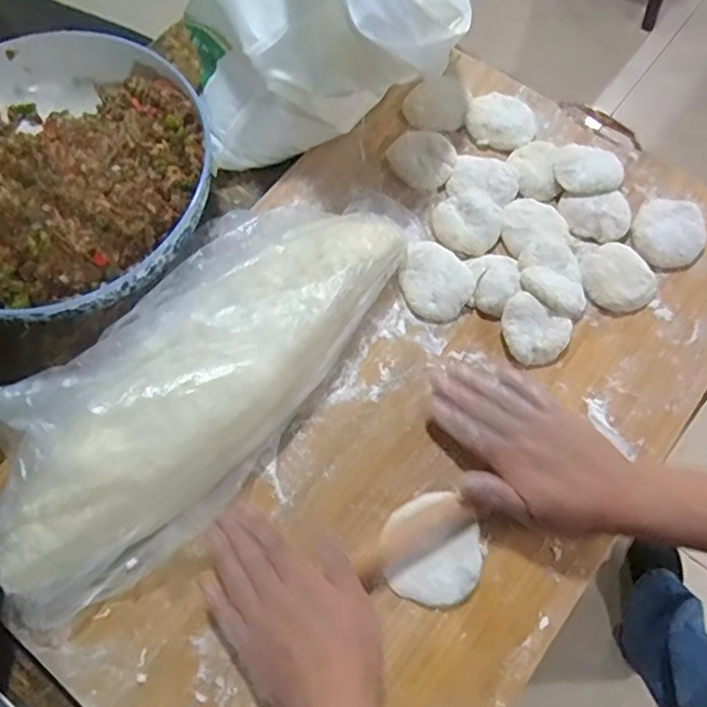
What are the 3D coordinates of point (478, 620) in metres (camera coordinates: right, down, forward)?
(0.097, 0.208, 0.462)

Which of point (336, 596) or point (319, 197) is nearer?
point (336, 596)

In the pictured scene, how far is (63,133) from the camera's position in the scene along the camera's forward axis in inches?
19.64

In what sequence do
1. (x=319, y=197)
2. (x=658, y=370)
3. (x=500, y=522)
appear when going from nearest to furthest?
(x=500, y=522), (x=658, y=370), (x=319, y=197)

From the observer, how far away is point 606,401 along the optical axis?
1.705 ft

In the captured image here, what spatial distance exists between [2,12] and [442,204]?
56.4cm

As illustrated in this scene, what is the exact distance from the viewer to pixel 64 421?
16.10 inches

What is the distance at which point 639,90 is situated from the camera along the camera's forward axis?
1467 mm

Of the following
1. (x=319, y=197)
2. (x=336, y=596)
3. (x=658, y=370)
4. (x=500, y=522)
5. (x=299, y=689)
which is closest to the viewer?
(x=299, y=689)

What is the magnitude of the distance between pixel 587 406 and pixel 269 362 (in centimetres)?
27.9

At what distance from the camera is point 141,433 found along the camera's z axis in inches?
17.13

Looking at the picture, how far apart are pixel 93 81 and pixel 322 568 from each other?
21.09 inches

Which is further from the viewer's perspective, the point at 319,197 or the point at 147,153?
the point at 319,197

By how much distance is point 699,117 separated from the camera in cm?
144.0

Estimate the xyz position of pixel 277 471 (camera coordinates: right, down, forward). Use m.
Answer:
(-0.064, 0.100, 0.501)

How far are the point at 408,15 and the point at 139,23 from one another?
1.736 m

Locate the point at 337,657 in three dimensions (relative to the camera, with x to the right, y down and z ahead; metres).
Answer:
(-0.011, 0.204, 0.397)

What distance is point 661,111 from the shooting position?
1.472 meters

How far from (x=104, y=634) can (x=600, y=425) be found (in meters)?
0.441

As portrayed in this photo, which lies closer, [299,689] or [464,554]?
[299,689]

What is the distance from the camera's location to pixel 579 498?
0.437 m

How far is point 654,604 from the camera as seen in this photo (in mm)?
1036

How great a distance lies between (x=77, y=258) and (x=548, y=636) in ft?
1.594
